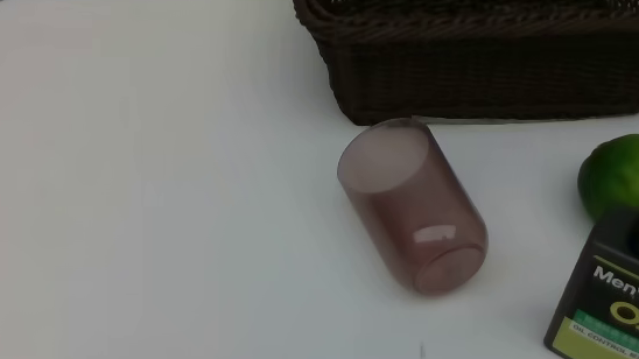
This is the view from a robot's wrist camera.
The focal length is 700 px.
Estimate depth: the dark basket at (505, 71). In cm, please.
48.7
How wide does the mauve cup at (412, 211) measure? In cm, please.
6.0
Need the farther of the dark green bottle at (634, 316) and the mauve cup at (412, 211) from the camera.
mauve cup
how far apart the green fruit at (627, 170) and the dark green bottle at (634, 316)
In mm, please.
126
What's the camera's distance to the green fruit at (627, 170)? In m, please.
0.441
